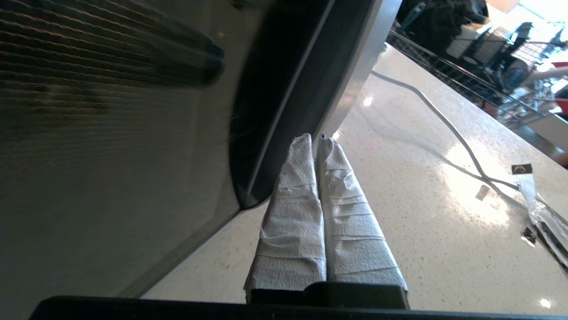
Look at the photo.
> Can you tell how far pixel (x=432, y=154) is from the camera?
46 cm
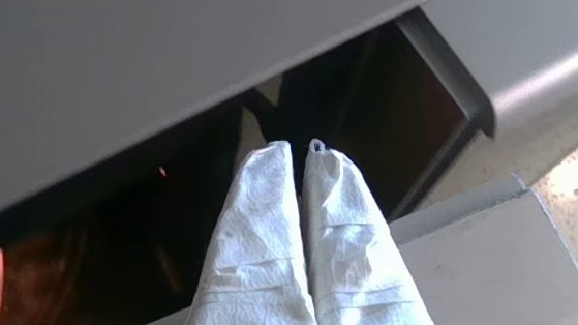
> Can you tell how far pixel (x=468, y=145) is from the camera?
12 cm
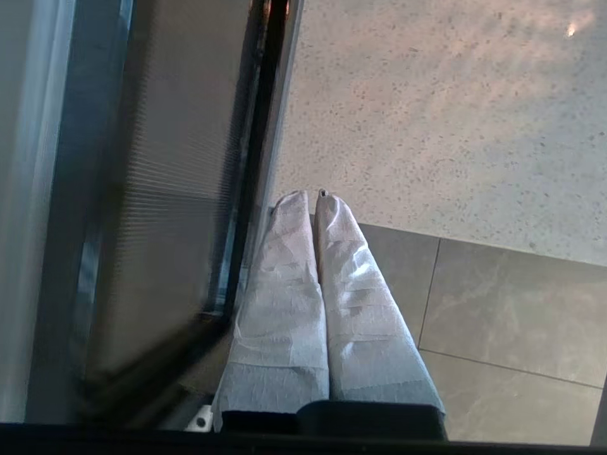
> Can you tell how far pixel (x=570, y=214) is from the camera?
34 cm
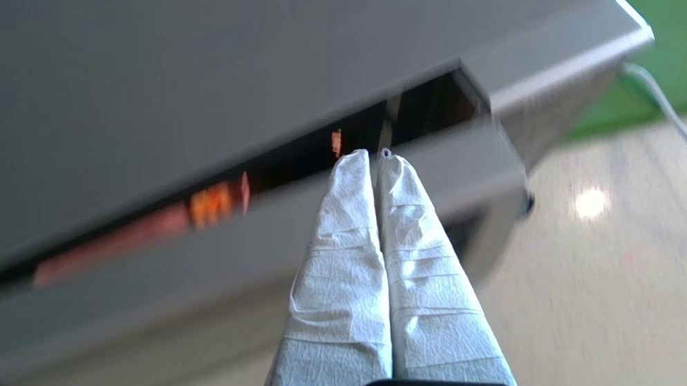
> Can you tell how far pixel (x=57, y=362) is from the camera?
17 cm
